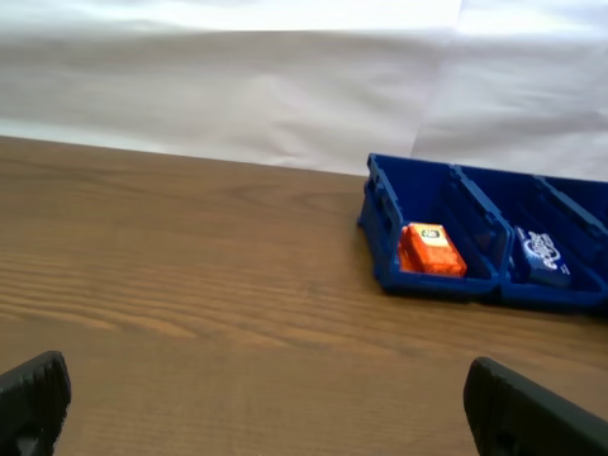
Which is further off, the spot at (x=25, y=226) or the spot at (x=139, y=198)?
spot at (x=139, y=198)
Which is further off, the spot at (x=199, y=331) or the spot at (x=324, y=427)?
spot at (x=199, y=331)
Which is further off, the spot at (x=179, y=98) or the spot at (x=96, y=393)?
spot at (x=179, y=98)
Length of the straight line joining the spot at (x=96, y=393) and the spot at (x=179, y=98), in millimetres? Leave out the unit.
421
How distant is the spot at (x=199, y=331) from the spot at (x=324, y=427), in millimetres? Leave out the unit.
118
Please tell me the depth of the spot at (x=205, y=314) as seen from the camera. (Unit: millimetres) Leave out the unit.
334
Roughly how far is the spot at (x=205, y=314) from the spot at (x=25, y=226) in the actual scene, in millimetres? Leave out the unit.
223
